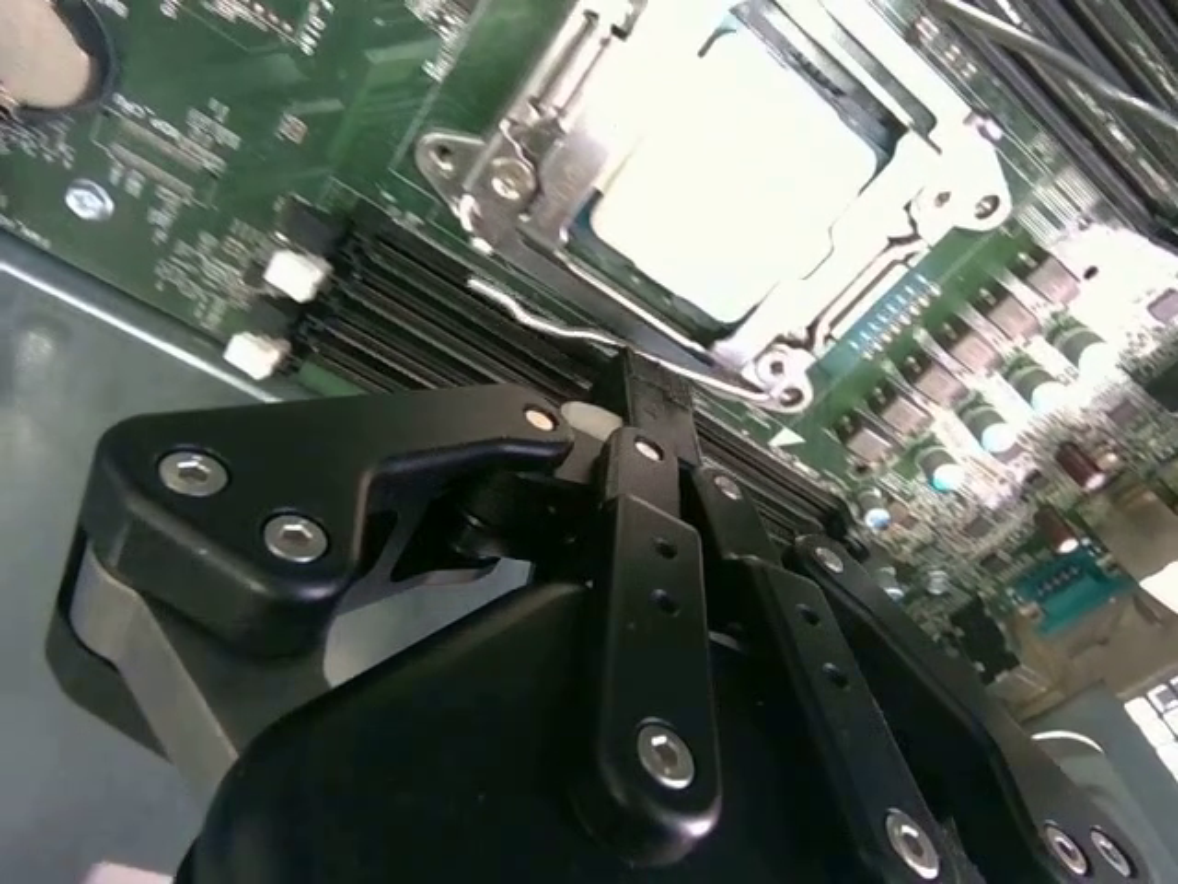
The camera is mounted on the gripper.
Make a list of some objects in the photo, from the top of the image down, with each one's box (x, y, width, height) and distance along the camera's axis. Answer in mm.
- green motherboard: [0, 0, 1178, 624], 135 mm
- black memory slot: [734, 4, 199, 153], 126 mm
- black memory slot: [944, 22, 214, 210], 141 mm
- black memory slot: [296, 212, 549, 328], 155 mm

